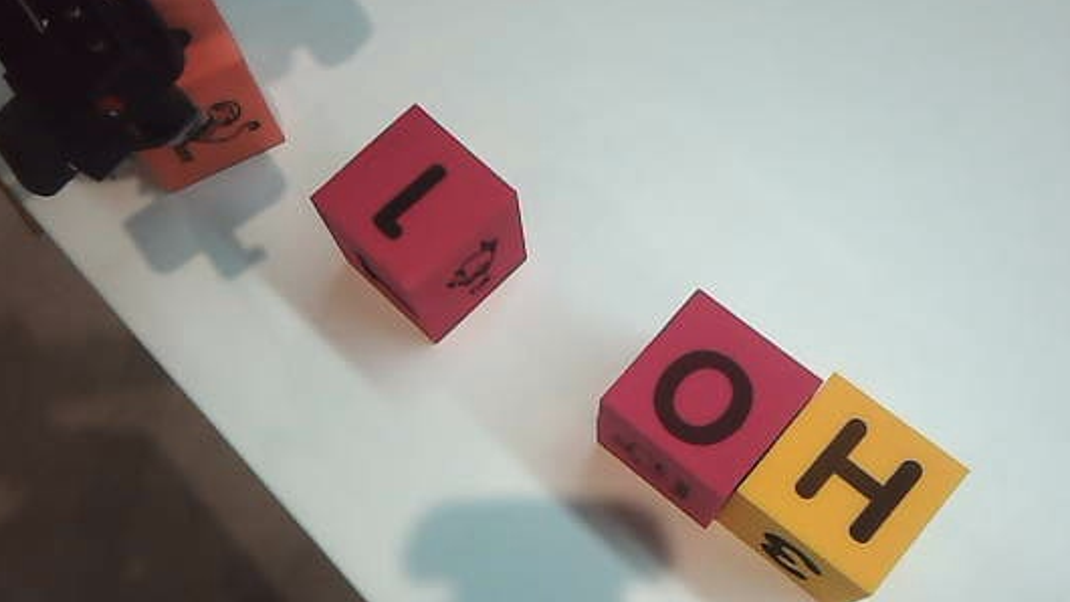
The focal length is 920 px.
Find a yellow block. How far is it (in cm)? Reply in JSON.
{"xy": [850, 483], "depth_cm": 27.8}
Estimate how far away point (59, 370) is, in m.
1.141
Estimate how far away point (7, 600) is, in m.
1.069
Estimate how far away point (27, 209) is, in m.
0.374
